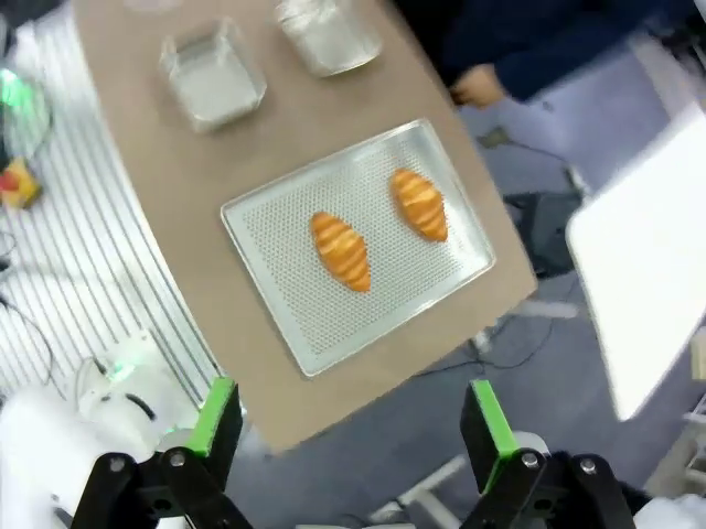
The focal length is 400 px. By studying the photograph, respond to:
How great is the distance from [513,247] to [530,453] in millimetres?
720

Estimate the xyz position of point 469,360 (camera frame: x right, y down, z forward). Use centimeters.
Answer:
(52.0, 40.3, 172.2)

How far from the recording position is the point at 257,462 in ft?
4.78

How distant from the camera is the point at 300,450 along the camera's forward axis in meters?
1.51

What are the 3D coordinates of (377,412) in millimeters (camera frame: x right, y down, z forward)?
(100, 591, 1602)

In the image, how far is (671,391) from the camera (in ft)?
7.42

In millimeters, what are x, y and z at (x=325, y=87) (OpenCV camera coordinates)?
(-50, -328, 660)

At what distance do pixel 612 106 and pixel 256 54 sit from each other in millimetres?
2494

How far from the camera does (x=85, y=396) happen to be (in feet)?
2.01

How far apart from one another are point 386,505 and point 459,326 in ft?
4.31

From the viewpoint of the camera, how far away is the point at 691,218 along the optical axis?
98.8cm

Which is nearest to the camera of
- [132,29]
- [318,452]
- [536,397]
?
[132,29]

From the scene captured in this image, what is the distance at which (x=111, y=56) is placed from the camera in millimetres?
555

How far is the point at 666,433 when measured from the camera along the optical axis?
2260 millimetres

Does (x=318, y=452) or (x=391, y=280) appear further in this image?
(x=318, y=452)

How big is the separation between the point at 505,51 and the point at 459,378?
1387mm

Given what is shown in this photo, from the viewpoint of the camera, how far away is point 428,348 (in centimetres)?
69.3

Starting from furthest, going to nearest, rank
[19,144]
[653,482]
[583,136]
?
[653,482]
[583,136]
[19,144]

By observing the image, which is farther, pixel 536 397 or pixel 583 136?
pixel 583 136

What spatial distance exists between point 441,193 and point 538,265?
34.45 inches

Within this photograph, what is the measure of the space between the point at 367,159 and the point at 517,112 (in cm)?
157.4

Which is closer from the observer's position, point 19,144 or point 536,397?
point 19,144

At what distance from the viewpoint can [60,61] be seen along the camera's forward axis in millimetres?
640
